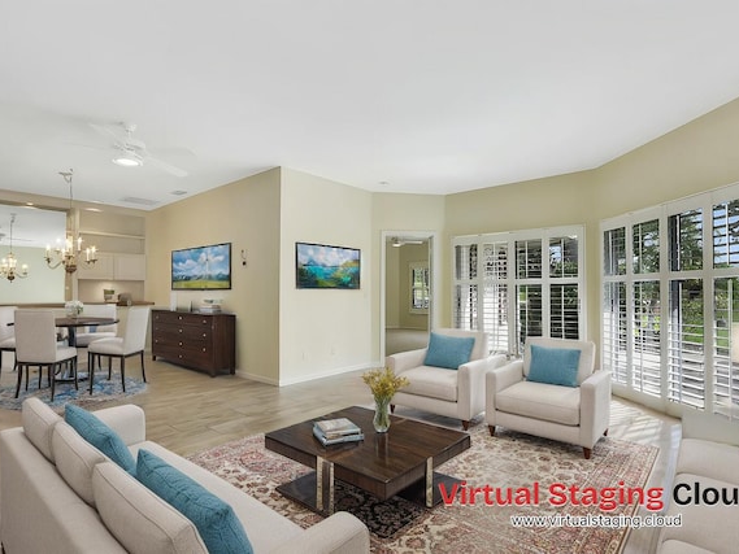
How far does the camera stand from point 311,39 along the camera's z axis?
2.79m

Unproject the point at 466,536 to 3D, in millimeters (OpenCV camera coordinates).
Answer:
(513, 1365, 2233)

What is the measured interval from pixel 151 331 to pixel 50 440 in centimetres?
658

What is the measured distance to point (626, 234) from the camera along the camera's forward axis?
4.94 metres

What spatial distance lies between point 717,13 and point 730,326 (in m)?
2.46

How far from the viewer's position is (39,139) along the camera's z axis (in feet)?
15.2

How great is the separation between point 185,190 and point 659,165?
649 centimetres

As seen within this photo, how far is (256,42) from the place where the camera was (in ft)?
9.24

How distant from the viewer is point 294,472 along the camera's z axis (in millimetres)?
2969

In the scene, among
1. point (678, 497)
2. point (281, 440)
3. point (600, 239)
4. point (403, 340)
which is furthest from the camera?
point (403, 340)

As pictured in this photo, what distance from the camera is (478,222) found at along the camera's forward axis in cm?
668

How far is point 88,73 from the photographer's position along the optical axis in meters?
3.22

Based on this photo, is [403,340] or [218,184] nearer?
[218,184]

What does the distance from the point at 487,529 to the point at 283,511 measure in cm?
115

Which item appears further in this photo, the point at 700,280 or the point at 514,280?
the point at 514,280

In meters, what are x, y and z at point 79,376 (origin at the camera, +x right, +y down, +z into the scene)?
(-4.00, 1.38, 5.93)

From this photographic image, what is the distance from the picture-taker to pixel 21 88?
3.46 m

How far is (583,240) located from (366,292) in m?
3.21

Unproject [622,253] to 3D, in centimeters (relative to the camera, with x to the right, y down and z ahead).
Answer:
(302, -28, 504)

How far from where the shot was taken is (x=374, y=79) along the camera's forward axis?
3.32m

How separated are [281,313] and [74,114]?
9.86ft

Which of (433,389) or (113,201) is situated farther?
(113,201)

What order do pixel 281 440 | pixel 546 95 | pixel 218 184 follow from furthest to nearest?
1. pixel 218 184
2. pixel 546 95
3. pixel 281 440
